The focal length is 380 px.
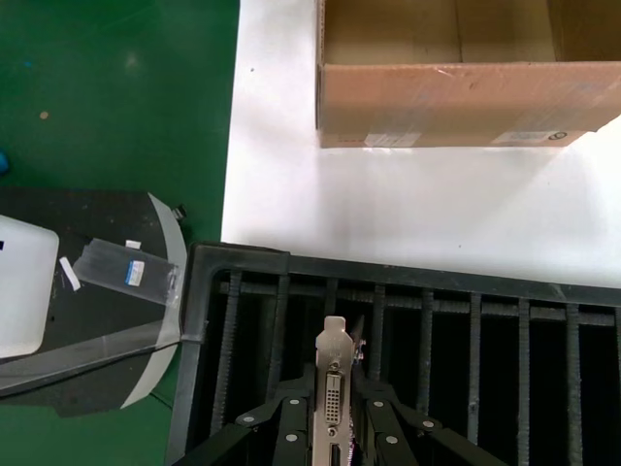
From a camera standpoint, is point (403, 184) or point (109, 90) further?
point (109, 90)

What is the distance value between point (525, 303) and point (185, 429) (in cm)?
27.9

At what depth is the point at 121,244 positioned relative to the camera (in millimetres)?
912

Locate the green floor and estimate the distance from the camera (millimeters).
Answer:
(108,97), 1254 millimeters

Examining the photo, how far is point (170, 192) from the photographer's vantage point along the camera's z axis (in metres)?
1.187

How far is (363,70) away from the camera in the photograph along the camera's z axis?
30.9cm

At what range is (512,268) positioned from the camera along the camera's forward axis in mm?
437

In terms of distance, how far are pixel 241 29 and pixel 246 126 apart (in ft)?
0.465

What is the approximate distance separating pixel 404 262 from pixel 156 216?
0.691 meters

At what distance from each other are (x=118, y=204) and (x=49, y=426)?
0.707 metres

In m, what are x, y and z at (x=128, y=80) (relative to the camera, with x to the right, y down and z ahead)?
(-0.618, -0.522, 1.265)

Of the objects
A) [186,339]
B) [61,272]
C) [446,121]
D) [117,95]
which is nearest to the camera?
[186,339]

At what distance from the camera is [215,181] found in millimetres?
1194

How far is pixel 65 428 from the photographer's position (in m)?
1.083

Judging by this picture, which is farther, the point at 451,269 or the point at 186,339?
the point at 451,269

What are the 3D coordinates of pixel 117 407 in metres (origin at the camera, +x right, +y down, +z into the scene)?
(-0.444, 0.392, 0.859)

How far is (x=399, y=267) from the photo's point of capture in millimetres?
297

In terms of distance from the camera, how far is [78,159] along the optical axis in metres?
1.214
